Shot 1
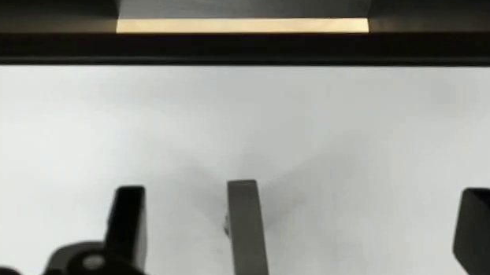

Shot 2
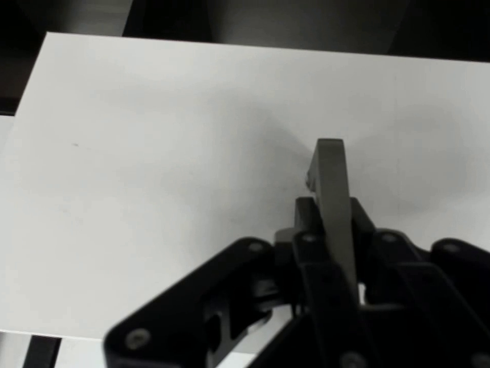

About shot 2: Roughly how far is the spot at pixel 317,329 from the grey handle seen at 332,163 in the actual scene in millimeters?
Around 92 mm
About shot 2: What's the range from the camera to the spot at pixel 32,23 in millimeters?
Around 745 mm
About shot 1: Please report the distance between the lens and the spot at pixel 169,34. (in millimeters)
Around 284 mm
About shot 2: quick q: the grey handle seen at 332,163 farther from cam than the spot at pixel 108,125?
No
